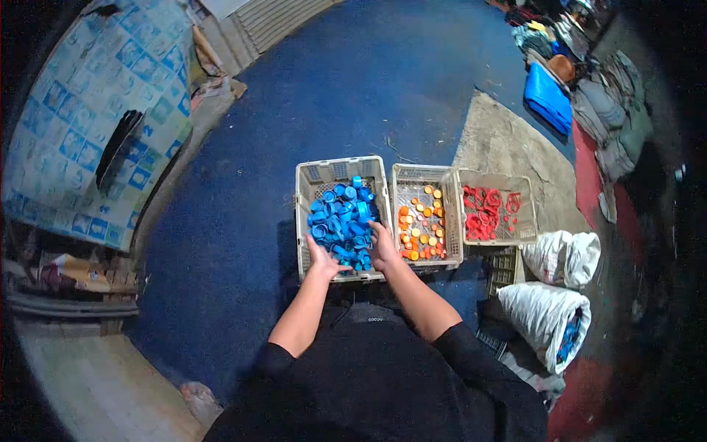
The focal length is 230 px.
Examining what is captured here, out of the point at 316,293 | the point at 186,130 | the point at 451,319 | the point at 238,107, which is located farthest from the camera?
the point at 238,107

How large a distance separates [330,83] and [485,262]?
186.1 cm

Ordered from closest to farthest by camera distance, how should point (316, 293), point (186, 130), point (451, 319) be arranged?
point (451, 319) → point (316, 293) → point (186, 130)

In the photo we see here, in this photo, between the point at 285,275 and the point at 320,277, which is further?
the point at 285,275

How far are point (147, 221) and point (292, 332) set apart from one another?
1.774 m

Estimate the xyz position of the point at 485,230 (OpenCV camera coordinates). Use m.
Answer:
(0.699, 0.040, 0.978)

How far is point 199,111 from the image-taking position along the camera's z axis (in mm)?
1368

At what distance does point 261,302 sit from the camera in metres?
1.390

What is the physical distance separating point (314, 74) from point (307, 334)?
2028mm

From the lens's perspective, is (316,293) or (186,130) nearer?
(316,293)

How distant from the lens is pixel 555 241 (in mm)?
785

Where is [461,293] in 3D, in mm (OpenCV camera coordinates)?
(803, 499, 1376)

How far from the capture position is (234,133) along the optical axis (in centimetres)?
159.7

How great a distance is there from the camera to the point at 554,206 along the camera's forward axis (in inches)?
53.19

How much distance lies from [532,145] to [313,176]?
203.3 cm

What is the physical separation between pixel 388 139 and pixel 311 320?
57.48 inches

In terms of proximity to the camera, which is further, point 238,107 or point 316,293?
point 238,107

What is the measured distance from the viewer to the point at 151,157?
110.7cm

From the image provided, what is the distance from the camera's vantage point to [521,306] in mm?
810

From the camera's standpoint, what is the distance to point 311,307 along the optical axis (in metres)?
0.476

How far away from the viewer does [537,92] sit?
1.595 meters

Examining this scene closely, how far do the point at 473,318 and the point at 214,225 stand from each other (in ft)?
6.508

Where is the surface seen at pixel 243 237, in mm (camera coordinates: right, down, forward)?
(-718, 108, 1474)
